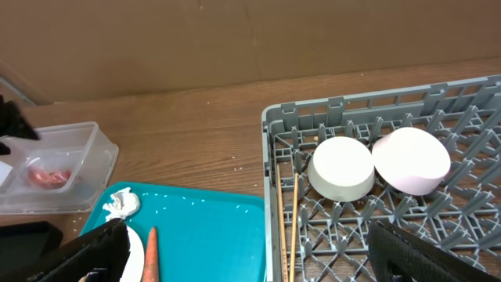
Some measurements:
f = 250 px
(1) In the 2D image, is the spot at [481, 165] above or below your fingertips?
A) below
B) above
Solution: B
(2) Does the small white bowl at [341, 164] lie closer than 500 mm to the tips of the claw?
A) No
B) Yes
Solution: B
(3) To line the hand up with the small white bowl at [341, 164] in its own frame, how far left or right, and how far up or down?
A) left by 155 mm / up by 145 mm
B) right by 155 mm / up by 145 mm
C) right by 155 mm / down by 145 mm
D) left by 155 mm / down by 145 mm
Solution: C
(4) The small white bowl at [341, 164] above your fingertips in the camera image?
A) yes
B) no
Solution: A
